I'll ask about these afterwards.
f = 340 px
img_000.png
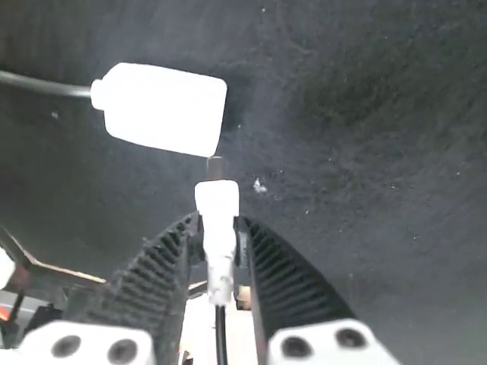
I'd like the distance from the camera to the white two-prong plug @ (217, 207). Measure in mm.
129
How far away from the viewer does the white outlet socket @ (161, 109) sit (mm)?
139
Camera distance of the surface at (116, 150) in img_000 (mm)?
177
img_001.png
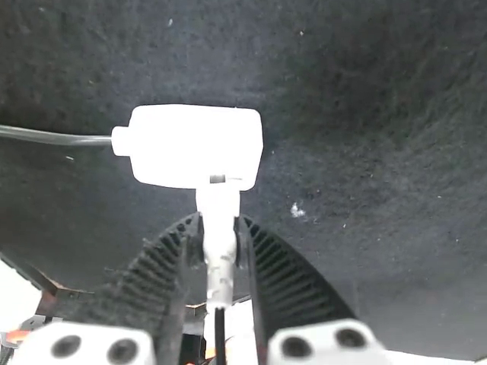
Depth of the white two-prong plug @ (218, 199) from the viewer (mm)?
129
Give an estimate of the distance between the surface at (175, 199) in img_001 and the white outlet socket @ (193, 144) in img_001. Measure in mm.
52
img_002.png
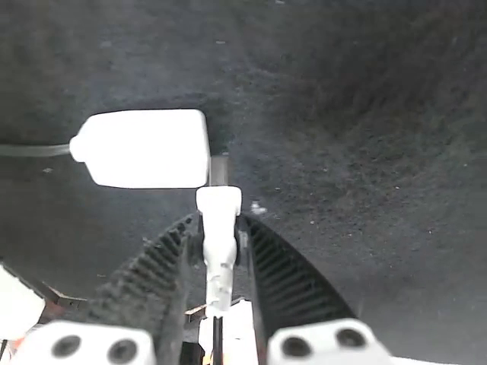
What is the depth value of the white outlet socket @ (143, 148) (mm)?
139
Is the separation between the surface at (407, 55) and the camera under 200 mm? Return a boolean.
True
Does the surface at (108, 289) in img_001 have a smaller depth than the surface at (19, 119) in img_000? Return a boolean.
True
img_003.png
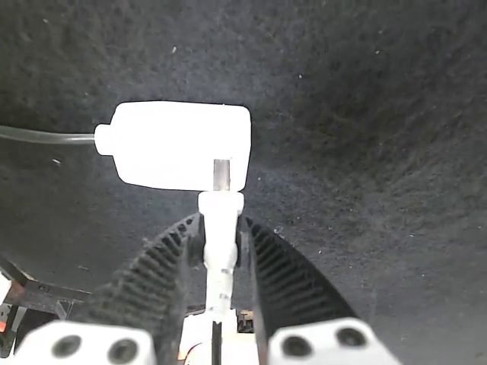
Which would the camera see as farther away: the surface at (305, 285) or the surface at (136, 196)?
surface at (136, 196)
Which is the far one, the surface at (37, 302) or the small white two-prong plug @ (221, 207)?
surface at (37, 302)
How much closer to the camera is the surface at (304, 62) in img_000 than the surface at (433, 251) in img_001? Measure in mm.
61
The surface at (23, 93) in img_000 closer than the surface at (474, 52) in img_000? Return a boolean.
False
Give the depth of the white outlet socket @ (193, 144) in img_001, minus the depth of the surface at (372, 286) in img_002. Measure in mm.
-113
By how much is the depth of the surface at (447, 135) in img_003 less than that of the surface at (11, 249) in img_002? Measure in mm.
88
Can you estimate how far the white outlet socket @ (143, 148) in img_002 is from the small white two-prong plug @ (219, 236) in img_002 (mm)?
47
